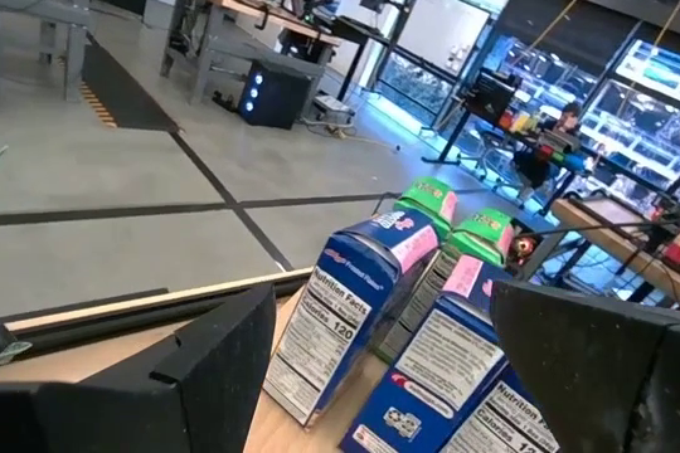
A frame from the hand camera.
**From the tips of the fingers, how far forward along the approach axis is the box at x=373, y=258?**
3.3 in

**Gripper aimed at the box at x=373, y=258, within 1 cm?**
No

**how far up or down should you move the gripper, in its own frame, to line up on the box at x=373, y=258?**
Down 1.0 in

